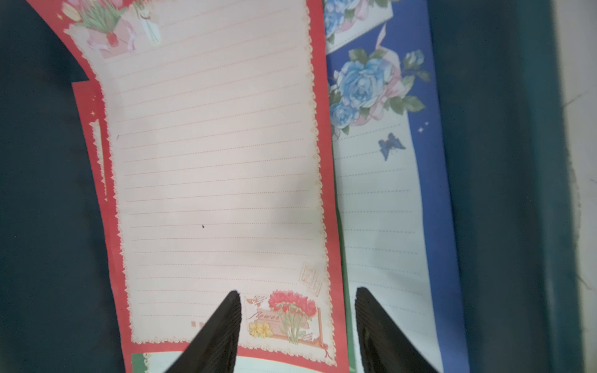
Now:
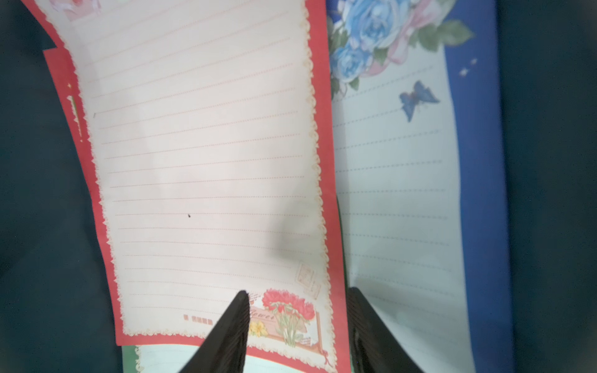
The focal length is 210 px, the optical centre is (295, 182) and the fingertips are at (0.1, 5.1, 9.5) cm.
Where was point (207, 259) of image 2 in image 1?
[218, 266]
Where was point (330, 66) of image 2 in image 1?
[329, 113]
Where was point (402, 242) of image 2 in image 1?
[384, 249]
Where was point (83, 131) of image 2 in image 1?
[105, 150]
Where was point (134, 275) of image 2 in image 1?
[145, 284]
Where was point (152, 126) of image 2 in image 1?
[171, 148]
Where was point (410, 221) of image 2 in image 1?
[389, 233]
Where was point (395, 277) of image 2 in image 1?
[380, 282]
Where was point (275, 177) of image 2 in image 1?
[283, 191]
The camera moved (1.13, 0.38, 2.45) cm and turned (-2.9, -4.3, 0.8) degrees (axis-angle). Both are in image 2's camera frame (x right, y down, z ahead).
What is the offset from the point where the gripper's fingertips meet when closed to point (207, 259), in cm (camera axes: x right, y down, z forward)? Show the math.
Same point in image 1: (218, 266)
Lens distortion: small
Corrected for the turn = (218, 266) rotated by (2.9, 4.3, -0.8) degrees = (238, 253)
Parallax in x = 238 - 207 = 31 px
Pixels from centre = 238 - 295 = -57 px
Depth = (focal length × move right - pixels from centre × move ahead) / parallax = (210 × 1.13 - (-57) × 2.45) / 31 = (237.3 - (-139.65)) / 31 = 376.95 / 31 = 12.2 cm
Right of the camera ≈ -5.1 cm
Down from the camera ≈ 4.2 cm
From the fingertips = (right, down, depth) - fingertips = (-5.1, 4.2, 12.2) - (0.1, 5.1, 9.5) = (-5.2, -0.9, 2.7) cm
If I closed now, would that point be between the fingertips? no
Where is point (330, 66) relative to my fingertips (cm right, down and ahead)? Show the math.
Same point in image 1: (329, 113)
Lens distortion: small
Corrected for the turn = (329, 113) rotated by (2.9, 4.3, -0.8) degrees = (345, 99)
Parallax in y = 99 - 66 = 33 px
Pixels from centre = 99 - 182 = -83 px
Depth = (focal length × move down - pixels from centre × move ahead) / parallax = (210 × 0.38 - (-83) × 2.45) / 33 = (79.8 - (-203.35)) / 33 = 283.15 / 33 = 8.6 cm
Right of the camera ≈ 1.4 cm
Down from the camera ≈ -4.4 cm
From the fingertips = (right, down, depth) - fingertips = (1.4, -4.4, 8.6) - (0.1, 5.1, 9.5) = (1.3, -9.5, -0.9) cm
If I closed now, would that point be between the fingertips? no
